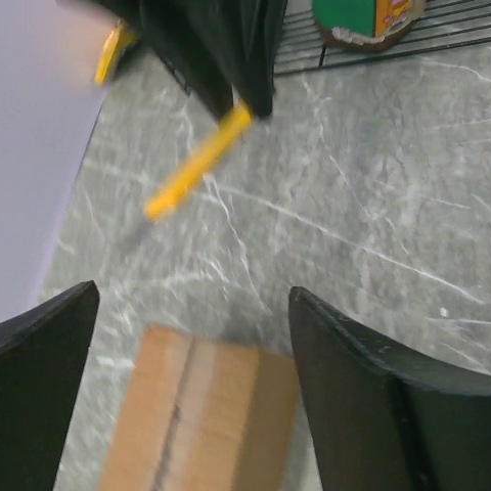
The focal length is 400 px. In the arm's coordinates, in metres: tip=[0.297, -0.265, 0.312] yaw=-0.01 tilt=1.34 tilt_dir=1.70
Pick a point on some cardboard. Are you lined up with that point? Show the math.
Cardboard: at (205, 421)
Going straight down, the gripper lands at: (355, 377)
Error right in the image ≈ -0.083 m
Error up in the image ≈ -0.042 m
Image right, in the arm's axes = (cos(yaw), sin(yaw)) = (cos(-0.01), sin(-0.01)) = (1.000, -0.010)
Image up, in the arm's axes = (-sin(yaw), cos(yaw)) = (0.010, 1.000)
Move = error right × image right + error up × image up = -0.083 × (1.000, -0.010) + (-0.042) × (0.010, 1.000) = (-0.083, -0.041) m
Target = tip + move = (0.297, -0.265) + (-0.083, -0.041) = (0.214, -0.306) m
Length of the move = √((-0.083)² + (-0.041)²) = 0.093 m
Lined up (within 0.02 m)? 0.093 ≥ 0.02, so no
